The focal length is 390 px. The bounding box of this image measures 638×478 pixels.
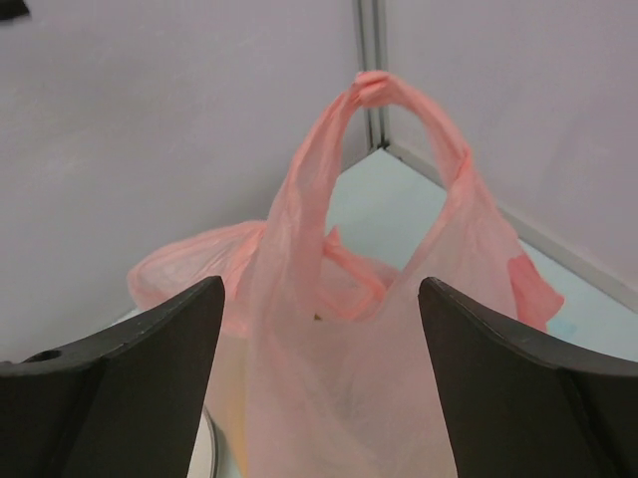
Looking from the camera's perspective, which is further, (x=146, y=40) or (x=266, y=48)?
(x=266, y=48)

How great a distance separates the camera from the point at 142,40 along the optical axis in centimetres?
39.8

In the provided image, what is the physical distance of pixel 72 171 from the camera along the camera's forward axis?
0.43 metres

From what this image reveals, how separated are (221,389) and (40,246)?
267 mm

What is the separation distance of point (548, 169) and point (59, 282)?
0.60 meters

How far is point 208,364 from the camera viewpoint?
135 mm

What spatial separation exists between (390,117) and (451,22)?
0.670ft

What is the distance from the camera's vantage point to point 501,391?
0.08 meters

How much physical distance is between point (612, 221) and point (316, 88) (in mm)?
393

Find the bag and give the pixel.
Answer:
(349,349)

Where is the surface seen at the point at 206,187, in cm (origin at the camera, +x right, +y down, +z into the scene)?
(-15.0, -6.5, 54.3)

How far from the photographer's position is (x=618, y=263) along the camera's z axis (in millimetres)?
432

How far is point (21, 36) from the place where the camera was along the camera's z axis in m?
0.35

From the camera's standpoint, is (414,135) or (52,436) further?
(414,135)

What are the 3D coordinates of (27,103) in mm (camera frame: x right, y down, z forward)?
(-271, -123, 374)

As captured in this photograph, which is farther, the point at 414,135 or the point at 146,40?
the point at 414,135

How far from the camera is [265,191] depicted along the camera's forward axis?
0.61 m

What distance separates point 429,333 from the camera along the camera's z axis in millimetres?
139
